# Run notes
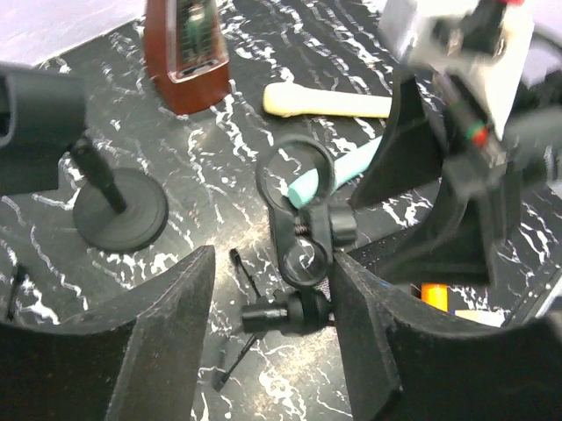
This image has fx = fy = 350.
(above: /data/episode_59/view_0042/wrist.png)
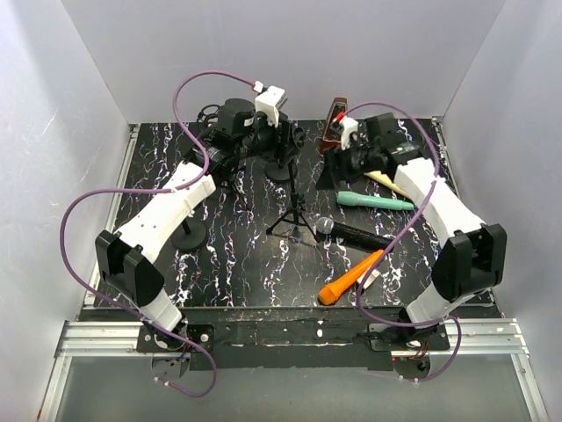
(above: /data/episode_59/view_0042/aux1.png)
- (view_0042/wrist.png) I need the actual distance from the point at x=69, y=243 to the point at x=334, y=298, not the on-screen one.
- Approximately 38.1 cm.
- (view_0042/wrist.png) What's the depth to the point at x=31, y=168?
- Approximately 23.2 cm.
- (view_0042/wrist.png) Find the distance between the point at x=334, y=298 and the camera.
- Approximately 13.5 cm.
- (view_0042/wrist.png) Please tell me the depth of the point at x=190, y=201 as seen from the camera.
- Approximately 45.3 cm.
